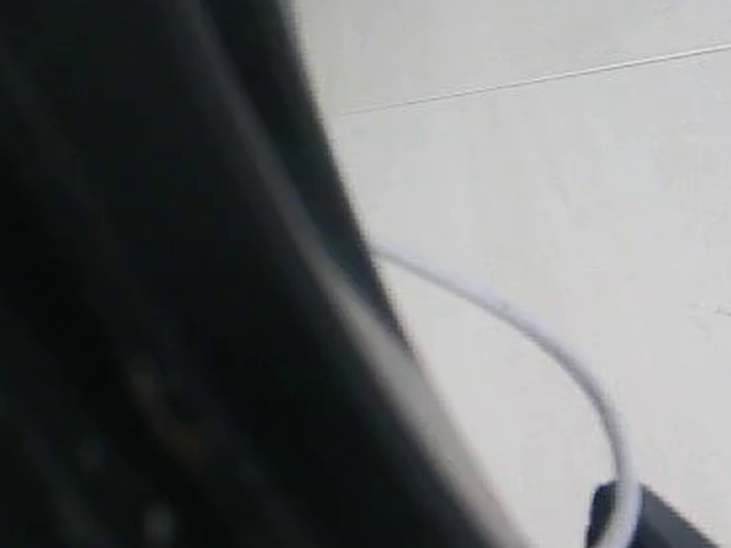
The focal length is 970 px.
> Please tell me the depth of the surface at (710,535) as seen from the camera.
17.1 in
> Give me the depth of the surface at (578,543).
17.5 in
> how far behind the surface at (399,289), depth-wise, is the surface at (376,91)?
6.5 in
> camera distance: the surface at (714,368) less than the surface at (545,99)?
yes
